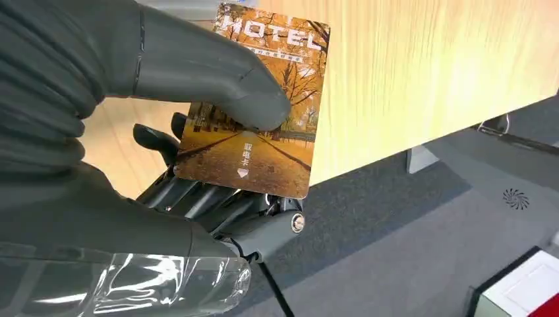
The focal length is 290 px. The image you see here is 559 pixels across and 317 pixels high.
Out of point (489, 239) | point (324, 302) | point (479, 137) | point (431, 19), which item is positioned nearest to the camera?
point (431, 19)

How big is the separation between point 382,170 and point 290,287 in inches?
32.23

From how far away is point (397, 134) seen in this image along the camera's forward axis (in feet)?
1.03

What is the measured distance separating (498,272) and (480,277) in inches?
11.88

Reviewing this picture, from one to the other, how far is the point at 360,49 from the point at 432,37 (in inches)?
3.59

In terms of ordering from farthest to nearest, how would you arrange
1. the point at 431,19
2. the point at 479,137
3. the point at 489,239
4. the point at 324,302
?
1. the point at 489,239
2. the point at 324,302
3. the point at 479,137
4. the point at 431,19

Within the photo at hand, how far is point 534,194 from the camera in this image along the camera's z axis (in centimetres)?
104.1

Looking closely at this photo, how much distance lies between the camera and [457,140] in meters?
1.32

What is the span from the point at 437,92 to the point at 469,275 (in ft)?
9.53

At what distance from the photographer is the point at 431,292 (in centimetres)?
233.0

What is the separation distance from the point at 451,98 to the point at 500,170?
105.6cm

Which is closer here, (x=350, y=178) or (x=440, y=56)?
(x=440, y=56)

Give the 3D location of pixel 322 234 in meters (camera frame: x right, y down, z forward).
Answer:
(0.224, 0.395, 1.525)

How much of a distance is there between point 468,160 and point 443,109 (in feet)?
3.64

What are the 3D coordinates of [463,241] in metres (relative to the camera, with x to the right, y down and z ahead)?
(1.462, 0.643, 2.258)

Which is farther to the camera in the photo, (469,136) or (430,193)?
(430,193)

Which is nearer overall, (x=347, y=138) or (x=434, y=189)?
(x=347, y=138)

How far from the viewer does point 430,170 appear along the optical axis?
1.74m

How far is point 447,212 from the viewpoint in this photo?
6.571ft

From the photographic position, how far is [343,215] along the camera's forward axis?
153.7cm

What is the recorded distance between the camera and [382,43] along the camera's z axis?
0.855ft

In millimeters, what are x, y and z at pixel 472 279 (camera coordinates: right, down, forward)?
(1780, 1090, 2603)

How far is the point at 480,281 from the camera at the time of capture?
2708mm
